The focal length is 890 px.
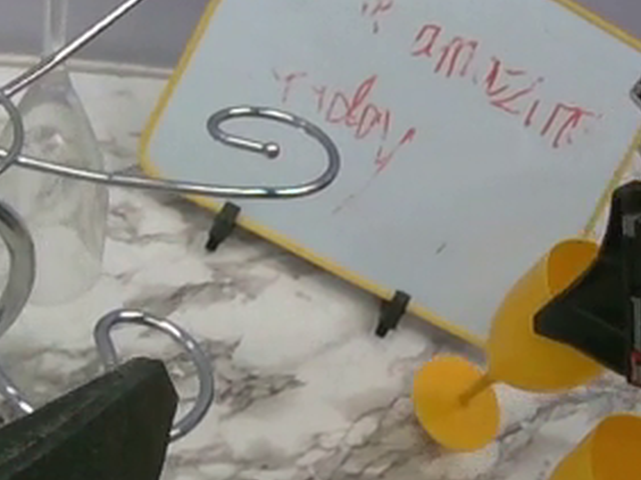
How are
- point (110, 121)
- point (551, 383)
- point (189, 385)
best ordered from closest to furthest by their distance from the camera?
1. point (551, 383)
2. point (189, 385)
3. point (110, 121)

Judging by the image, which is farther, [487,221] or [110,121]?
[110,121]

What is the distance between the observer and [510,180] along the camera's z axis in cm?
70.7

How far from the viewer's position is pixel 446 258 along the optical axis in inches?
28.19

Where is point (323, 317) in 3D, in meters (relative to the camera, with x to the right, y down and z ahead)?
(0.005, 0.062, 0.718)

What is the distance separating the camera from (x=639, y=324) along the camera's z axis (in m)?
0.409

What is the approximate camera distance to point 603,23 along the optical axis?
69.0 centimetres

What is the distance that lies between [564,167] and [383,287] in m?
0.177

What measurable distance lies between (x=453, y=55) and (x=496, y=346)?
25.7 cm

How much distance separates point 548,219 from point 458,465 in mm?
209

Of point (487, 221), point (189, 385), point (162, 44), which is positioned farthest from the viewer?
point (162, 44)

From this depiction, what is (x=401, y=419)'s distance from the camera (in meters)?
0.678

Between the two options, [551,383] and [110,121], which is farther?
[110,121]

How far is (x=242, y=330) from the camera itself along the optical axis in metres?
0.682

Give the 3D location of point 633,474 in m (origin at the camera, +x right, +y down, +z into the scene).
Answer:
(0.196, 0.148, 0.533)

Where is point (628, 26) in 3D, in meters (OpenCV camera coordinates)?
(0.366, -0.256, 1.024)

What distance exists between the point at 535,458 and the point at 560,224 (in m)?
0.191

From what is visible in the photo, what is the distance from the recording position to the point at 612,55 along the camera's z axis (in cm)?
69.1

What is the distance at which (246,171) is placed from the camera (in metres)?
0.719

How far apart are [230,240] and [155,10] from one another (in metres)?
0.219

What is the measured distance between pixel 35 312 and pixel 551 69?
0.420m

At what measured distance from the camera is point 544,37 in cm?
69.4

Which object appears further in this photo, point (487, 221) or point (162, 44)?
point (162, 44)
